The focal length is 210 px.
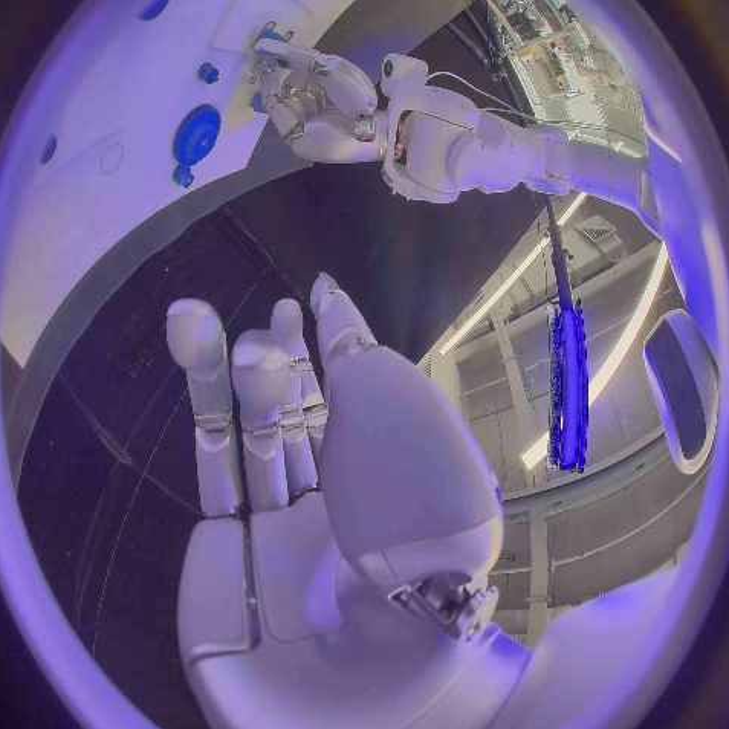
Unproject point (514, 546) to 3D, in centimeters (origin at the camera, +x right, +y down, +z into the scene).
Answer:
(177.3, 170.1, 168.1)

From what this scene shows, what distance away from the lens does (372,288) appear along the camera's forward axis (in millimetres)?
1142

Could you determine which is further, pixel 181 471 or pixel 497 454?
pixel 497 454

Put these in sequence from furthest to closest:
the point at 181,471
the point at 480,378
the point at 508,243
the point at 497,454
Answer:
the point at 480,378
the point at 497,454
the point at 508,243
the point at 181,471

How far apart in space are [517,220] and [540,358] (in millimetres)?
1981

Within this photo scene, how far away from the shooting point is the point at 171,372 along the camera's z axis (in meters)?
0.522

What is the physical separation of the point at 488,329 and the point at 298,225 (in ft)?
10.289

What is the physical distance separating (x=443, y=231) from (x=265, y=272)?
0.957 m

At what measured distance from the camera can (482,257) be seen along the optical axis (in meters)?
1.136

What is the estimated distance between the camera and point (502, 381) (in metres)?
2.599

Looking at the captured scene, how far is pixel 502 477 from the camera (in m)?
2.096

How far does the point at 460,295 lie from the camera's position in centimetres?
126.7

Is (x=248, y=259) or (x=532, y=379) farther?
(x=532, y=379)

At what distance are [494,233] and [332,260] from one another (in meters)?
1.017

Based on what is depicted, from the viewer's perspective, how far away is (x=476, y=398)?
2.888m

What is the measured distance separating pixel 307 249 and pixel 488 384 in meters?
2.871

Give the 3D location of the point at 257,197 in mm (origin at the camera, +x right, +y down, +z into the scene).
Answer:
(-442, -560, 681)

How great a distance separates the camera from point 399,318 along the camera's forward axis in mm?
1288

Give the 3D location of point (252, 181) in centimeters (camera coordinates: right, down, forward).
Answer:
(-23.4, -31.4, 33.1)

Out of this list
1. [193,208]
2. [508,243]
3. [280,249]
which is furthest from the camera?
[508,243]

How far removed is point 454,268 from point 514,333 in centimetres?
239.9

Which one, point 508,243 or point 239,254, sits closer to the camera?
point 239,254

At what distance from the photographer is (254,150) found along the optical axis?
9.94 inches
